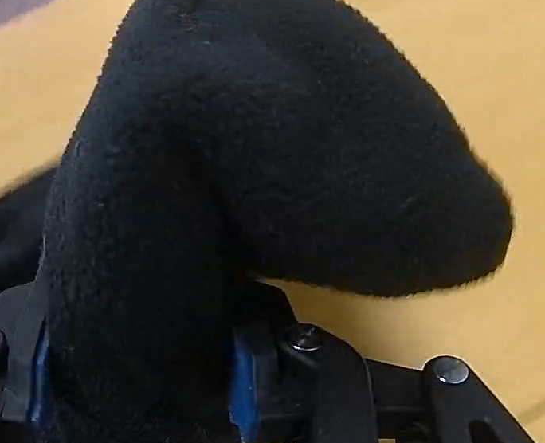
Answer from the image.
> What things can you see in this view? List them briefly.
Fuzzy black fabric item, black and blue gripper, yellowish-tan surface
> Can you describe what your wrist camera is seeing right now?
A piece of soft, fuzzy black fabric is bunched up between the gripper's jaws, with one end flopping over to the right. Black gripper parts with shiny screws and some blue at the jaws show along the bottom. The background is a blurry yellowish-tan surface.
> Out of pixel (464, 0) and the point at (268, 153), which is closer in? Return JSON.
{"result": "point at (268, 153)"}
